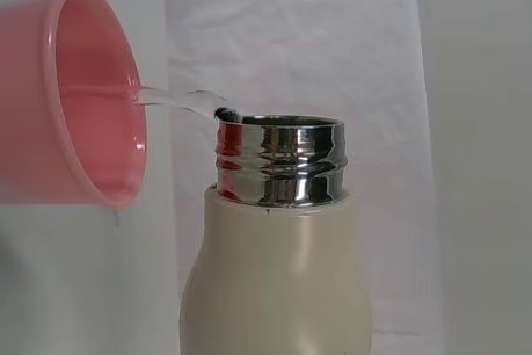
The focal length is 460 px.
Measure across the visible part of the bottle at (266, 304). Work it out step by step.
True span ~ 6.1 cm
Endpoints: (182, 308), (369, 301)
Span in pixels = sqrt((369 - 182)**2 + (308 - 301)**2) = 187 px
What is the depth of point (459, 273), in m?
0.794
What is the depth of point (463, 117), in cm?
80.9
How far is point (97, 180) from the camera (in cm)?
16.3
